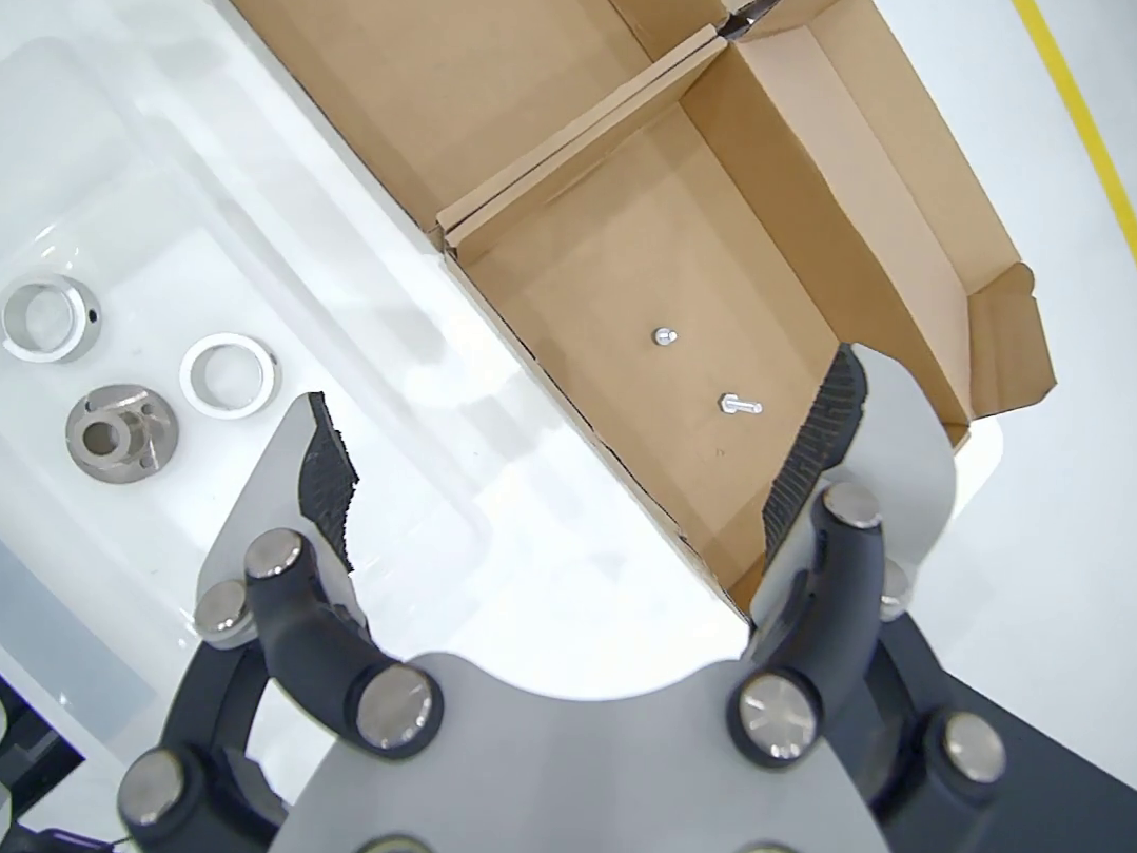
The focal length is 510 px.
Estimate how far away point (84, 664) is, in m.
0.28
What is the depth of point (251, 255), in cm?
29.6
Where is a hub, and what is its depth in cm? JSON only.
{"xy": [118, 437], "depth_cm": 26.5}
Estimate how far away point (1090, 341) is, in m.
1.42
